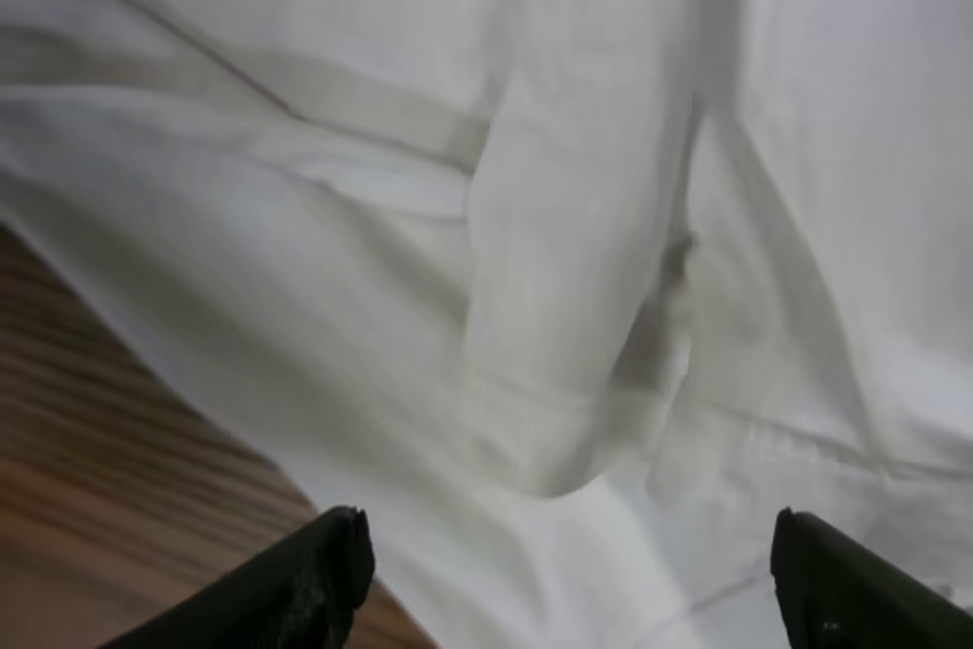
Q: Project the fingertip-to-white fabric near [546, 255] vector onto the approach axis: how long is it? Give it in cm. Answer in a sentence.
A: The white fabric is 7.9 centimeters ahead.
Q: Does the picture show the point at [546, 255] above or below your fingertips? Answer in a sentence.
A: In the picture, the point at [546, 255] is above the fingertips.
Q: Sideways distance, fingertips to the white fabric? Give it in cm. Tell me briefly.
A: 0.7 centimeters to the left.
